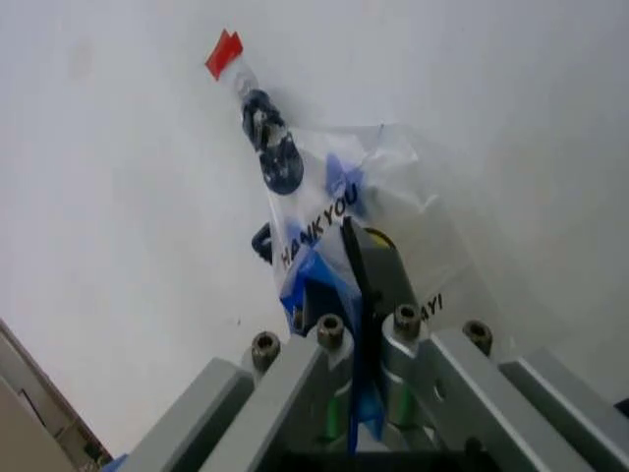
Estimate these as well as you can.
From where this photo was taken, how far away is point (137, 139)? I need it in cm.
about 52.6 centimetres

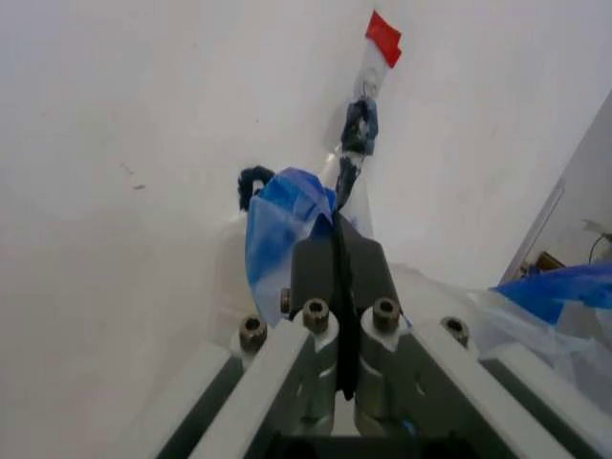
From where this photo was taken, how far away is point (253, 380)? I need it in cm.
about 6.6 centimetres

